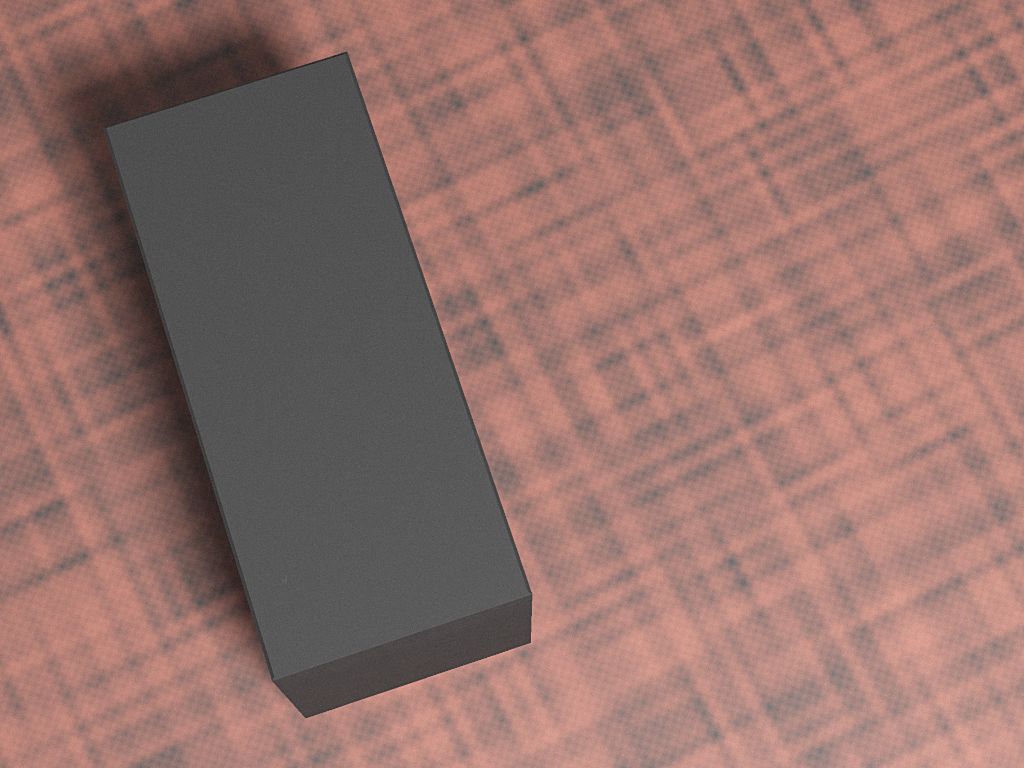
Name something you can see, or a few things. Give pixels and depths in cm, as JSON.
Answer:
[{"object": "block", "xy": [321, 387], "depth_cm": 33.4}]

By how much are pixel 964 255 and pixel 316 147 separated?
4.98 inches

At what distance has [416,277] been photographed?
1.111 ft

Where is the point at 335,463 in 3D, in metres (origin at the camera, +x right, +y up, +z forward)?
(-0.027, -0.012, 0.331)

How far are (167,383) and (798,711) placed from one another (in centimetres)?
12.7

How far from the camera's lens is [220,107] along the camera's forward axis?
1.136 feet

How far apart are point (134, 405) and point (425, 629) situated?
91mm

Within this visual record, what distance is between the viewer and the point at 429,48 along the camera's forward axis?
0.406 metres

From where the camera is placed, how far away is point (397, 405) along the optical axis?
33.3 cm

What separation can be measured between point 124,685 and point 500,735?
2.62 inches

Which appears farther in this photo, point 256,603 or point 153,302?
point 153,302

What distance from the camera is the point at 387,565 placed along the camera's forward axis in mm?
327

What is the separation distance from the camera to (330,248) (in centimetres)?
34.0

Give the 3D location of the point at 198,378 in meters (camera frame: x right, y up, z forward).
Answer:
(-0.049, 0.001, 0.334)

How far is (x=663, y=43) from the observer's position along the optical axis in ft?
1.333

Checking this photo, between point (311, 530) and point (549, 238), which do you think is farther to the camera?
point (549, 238)

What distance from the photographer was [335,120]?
0.346 metres
